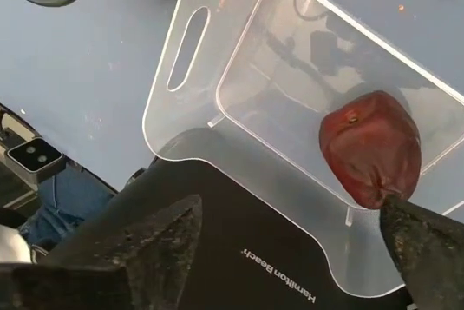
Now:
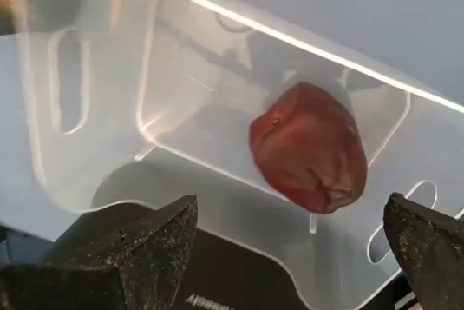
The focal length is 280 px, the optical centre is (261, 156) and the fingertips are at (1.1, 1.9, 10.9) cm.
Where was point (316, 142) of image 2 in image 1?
[385, 145]
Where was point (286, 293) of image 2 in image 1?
[320, 269]
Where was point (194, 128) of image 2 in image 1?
[256, 107]
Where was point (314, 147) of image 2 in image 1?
[383, 149]
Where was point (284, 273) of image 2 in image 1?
[321, 253]
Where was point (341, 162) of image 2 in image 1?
[402, 167]
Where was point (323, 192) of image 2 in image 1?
[378, 189]
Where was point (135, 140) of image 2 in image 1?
[211, 108]
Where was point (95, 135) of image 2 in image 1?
[186, 97]
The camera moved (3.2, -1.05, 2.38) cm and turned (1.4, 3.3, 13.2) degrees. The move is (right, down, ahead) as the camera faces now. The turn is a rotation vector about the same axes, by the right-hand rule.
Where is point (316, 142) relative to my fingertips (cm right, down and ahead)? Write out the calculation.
In image 1: (385, 145)
Lens distortion: small
With the camera's turn undone = (385, 145) rotated by (-1.4, -3.3, -13.2) degrees = (361, 126)
Parallax in x = 361 - 316 = 45 px
Pixels from centre = 361 - 261 = 100 px
Depth = (focal length * move right - pixels from centre * move ahead) / parallax = (280 * 3.2 - 100 * 2.38) / 45 = (896 - 238) / 45 = 658 / 45 = 14.6 cm
Right of the camera = (x - centre x) * depth / focal length = (316 - 261) * 14.6 / 280 = 2.9 cm
Down from the camera = (y - centre y) * depth / focal length = (142 - 156) * 14.6 / 280 = -0.7 cm
Offset = (right, down, depth) - fingertips = (2.9, -0.7, 14.6) - (1.1, 1.9, 10.9) = (1.8, -2.6, 3.7) cm
Between the fingers? no
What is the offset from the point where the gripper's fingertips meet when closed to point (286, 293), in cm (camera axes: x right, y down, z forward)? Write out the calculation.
In image 1: (320, 269)
Lens distortion: small
With the camera's turn undone = (320, 269) rotated by (-1.4, -3.3, -13.2) degrees = (329, 261)
Parallax in x = 329 - 286 = 43 px
Pixels from centre = 329 - 261 = 68 px
Depth = (focal length * move right - pixels from centre * move ahead) / parallax = (280 * 3.2 - 68 * 2.38) / 43 = (896 - 161.84) / 43 = 734.16 / 43 = 17.1 cm
Right of the camera = (x - centre x) * depth / focal length = (286 - 261) * 17.1 / 280 = 1.5 cm
Down from the camera = (y - centre y) * depth / focal length = (293 - 156) * 17.1 / 280 = 8.4 cm
Offset = (right, down, depth) - fingertips = (1.5, 8.4, 17.1) - (1.1, 1.9, 10.9) = (0.4, 6.5, 6.2) cm
Between the fingers? no
